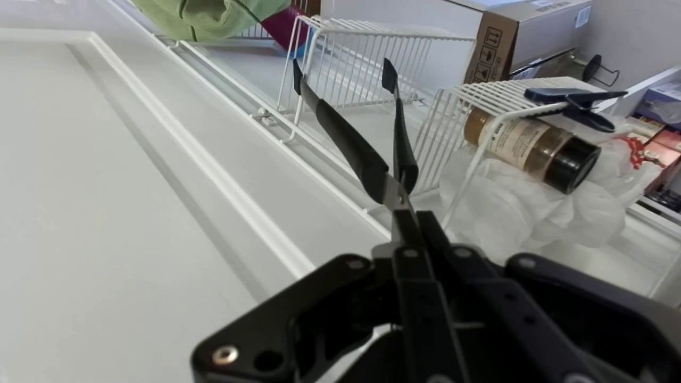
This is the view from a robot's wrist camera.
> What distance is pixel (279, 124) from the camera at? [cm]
45.1
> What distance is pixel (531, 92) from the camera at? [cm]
30.6
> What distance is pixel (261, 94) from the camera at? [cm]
52.4
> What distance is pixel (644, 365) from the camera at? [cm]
9.2
